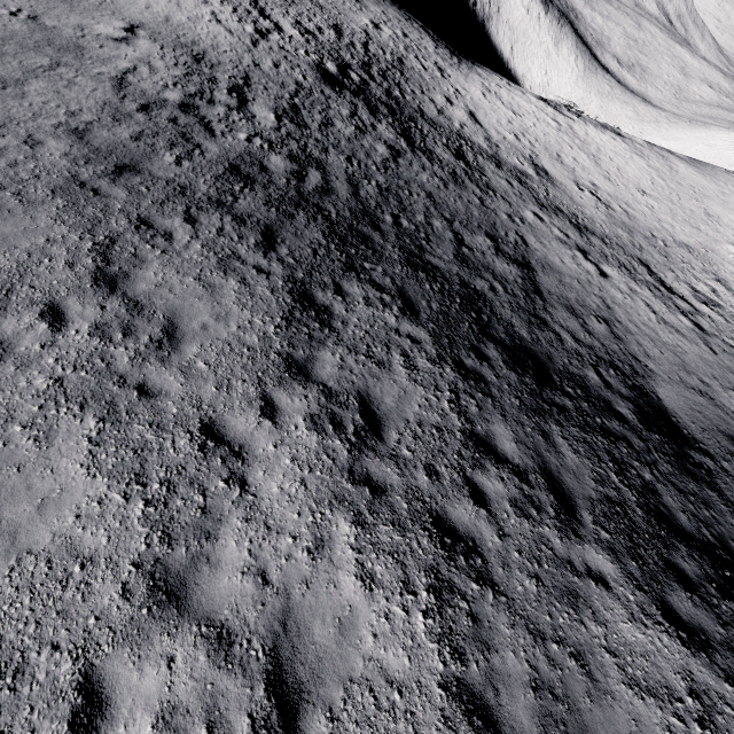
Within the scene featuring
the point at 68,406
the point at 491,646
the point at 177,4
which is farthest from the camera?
the point at 177,4

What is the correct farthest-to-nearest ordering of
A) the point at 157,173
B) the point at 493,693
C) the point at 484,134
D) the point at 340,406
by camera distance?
the point at 484,134 → the point at 157,173 → the point at 340,406 → the point at 493,693

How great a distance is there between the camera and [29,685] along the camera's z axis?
12.2 feet

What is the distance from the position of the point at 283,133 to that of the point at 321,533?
14644 mm

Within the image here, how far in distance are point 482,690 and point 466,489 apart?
2.82 meters

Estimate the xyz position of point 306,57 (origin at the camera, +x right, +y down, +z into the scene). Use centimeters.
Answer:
(-329, -1687, 2003)

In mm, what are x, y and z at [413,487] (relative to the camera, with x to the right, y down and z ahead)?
(814, 2121, 6434)

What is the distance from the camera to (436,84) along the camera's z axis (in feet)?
85.5

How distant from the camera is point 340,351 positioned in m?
8.15

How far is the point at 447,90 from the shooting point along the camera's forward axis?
26.3m

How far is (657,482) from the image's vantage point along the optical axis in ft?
27.8

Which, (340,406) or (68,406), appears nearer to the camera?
(68,406)

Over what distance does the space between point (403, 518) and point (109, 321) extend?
247 inches

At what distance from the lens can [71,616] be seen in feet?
13.5

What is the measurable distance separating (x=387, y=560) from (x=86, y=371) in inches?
222

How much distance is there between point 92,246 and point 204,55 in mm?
13632

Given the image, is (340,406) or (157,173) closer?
(340,406)

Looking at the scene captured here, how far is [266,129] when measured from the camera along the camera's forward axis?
13.9 m

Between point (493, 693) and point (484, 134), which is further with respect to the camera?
point (484, 134)

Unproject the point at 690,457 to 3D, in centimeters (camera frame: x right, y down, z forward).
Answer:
(855, 237, 968)

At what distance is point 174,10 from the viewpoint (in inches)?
680

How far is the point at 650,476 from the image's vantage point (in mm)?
8555

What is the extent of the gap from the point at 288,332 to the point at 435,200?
11094 mm
